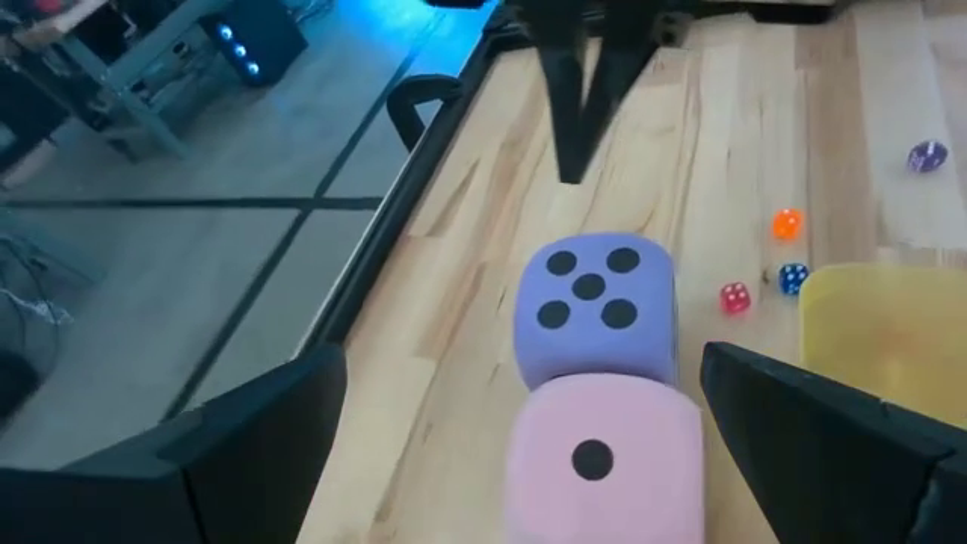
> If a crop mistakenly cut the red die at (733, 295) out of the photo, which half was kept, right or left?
left
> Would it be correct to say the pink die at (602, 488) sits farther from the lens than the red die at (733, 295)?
no
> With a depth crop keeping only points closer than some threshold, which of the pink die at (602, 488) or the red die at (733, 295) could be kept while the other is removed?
the pink die
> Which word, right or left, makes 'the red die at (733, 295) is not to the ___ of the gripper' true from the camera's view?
left
